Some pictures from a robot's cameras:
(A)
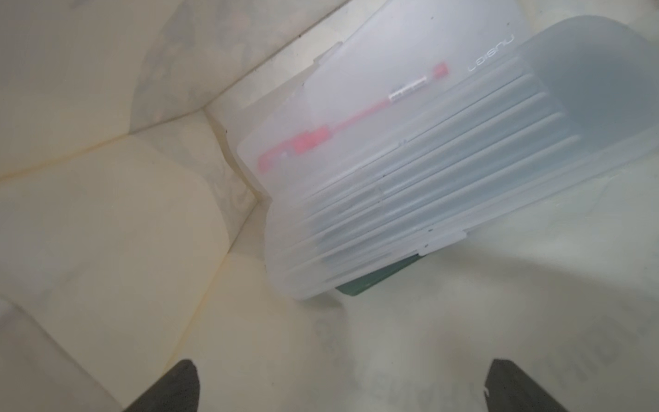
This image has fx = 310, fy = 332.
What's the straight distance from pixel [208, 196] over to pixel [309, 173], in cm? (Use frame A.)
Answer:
7.0 cm
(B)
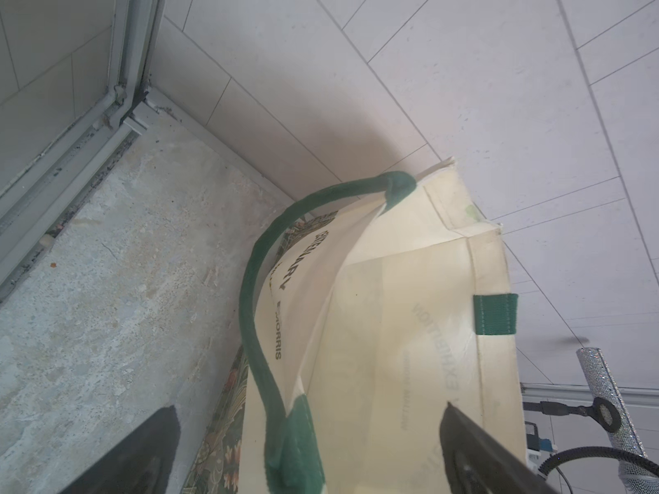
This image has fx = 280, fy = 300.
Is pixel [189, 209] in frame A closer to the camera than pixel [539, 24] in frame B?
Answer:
yes
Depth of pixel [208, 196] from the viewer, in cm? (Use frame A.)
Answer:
21.5 cm
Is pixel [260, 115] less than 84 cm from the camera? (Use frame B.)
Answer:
yes
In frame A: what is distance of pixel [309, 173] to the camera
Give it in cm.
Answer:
21.7 cm
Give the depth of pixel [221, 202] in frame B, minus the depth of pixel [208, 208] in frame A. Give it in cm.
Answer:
12.9 cm
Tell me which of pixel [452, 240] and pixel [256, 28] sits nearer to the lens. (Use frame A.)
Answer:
pixel [452, 240]
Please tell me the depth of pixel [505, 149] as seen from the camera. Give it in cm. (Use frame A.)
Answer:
14.2 cm
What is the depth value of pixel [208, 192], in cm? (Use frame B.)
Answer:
33.4 cm
